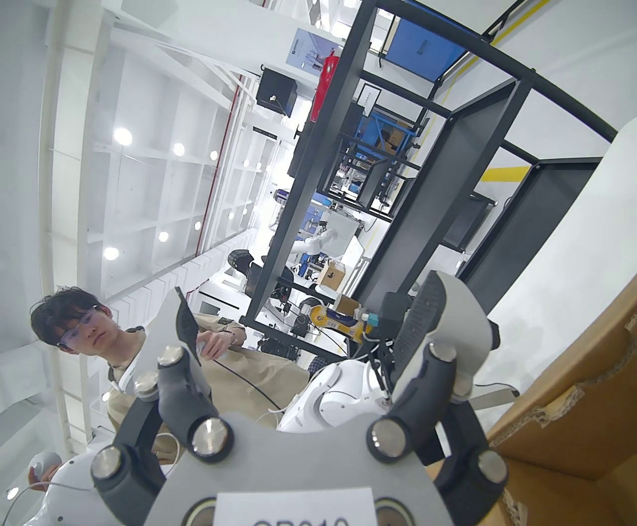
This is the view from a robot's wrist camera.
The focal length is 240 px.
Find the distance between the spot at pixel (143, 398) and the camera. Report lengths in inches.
2.9 inches

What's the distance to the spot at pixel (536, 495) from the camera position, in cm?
16.3 centimetres

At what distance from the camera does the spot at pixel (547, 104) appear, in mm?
1287 millimetres

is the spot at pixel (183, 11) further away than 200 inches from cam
no

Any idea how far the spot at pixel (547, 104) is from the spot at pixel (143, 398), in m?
2.178 metres

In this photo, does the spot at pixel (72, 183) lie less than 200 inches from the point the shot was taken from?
yes

